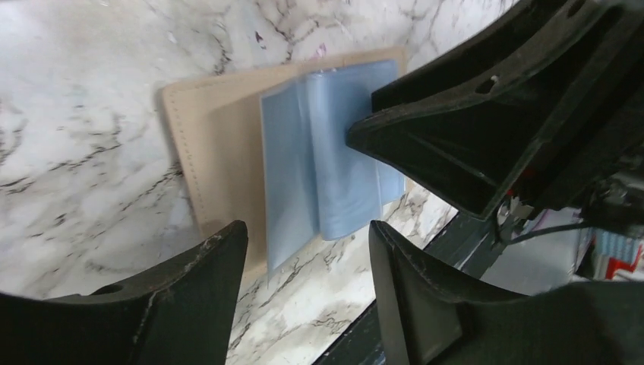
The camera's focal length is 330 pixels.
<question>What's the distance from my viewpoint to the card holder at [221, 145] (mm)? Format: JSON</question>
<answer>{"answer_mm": 152}</answer>
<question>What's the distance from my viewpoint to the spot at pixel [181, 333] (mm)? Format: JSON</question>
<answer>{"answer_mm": 76}</answer>
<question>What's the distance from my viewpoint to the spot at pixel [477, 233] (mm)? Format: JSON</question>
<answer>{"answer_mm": 370}</answer>
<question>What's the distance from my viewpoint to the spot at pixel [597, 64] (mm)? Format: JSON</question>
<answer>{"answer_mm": 95}</answer>
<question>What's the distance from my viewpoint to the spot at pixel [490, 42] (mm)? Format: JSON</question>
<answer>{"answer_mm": 150}</answer>
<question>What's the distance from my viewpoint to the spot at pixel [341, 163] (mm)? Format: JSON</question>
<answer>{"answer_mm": 187}</answer>
